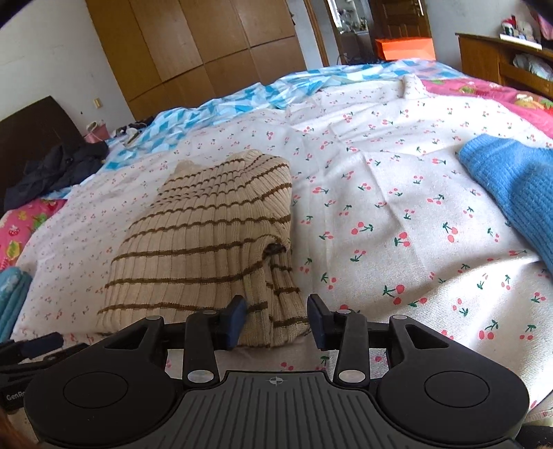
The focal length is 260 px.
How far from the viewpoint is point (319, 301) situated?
0.377ft

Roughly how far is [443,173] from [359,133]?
0.551ft

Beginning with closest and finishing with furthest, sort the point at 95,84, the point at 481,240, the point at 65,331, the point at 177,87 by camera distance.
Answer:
1. the point at 481,240
2. the point at 65,331
3. the point at 95,84
4. the point at 177,87

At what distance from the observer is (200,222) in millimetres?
219

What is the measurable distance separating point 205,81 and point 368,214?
89.01 inches

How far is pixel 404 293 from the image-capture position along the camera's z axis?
0.489ft

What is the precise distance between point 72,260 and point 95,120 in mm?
1814

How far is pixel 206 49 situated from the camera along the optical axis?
5.533ft

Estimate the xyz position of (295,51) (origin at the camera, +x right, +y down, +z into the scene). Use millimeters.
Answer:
(154, -1605, 1782)

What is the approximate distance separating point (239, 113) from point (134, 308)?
0.647m

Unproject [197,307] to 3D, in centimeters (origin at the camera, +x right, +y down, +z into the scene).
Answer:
(-5.7, 4.9, 17.4)

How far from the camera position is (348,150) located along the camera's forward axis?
27.6 cm

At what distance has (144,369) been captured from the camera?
0.175 ft

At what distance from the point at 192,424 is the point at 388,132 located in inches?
15.46

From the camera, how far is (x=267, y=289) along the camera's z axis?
17.5cm

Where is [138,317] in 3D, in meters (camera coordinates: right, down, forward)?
(-0.107, 0.060, 0.172)

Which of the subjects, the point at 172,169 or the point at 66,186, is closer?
the point at 172,169

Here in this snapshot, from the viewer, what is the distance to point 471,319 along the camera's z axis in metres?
0.119

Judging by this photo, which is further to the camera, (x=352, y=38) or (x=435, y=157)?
(x=352, y=38)

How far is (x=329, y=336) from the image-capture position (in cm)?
9.0

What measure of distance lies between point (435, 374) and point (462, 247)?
0.501ft

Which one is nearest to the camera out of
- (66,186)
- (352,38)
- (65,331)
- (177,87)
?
(65,331)

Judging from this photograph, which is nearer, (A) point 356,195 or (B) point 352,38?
(A) point 356,195
